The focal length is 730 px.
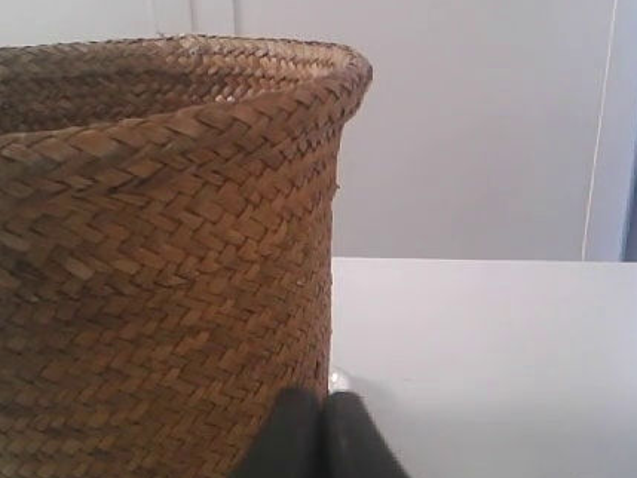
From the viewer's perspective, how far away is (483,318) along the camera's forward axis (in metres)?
0.61

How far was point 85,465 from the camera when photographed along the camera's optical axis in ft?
0.93

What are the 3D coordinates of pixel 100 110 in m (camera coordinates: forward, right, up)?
(0.427, -0.126, 0.074)

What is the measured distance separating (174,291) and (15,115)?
0.693 feet

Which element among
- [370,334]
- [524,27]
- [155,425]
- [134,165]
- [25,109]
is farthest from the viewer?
[524,27]

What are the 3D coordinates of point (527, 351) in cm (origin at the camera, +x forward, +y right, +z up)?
(54.8, 15.7, -8.4)

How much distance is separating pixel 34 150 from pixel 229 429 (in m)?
0.15

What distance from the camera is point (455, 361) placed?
542 mm

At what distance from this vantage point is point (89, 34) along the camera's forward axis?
1021 millimetres

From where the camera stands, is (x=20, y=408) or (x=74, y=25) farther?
(x=74, y=25)

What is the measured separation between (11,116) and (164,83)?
85 millimetres

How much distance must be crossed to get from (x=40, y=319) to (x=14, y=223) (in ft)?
0.13

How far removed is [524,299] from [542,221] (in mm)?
441

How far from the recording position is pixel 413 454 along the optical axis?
0.44 meters

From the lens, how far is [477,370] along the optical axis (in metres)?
0.53

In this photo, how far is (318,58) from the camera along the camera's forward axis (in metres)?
0.37

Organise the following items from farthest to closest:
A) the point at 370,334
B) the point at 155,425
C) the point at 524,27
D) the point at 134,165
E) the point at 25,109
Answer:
the point at 524,27, the point at 370,334, the point at 25,109, the point at 155,425, the point at 134,165

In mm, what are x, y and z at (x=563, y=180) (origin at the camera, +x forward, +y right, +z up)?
(1024, 341, 82)

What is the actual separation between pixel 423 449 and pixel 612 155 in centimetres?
69.5

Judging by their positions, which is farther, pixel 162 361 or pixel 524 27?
pixel 524 27

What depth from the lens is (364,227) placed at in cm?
108.6

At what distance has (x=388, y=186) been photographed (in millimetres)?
1057

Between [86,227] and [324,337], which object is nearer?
[86,227]
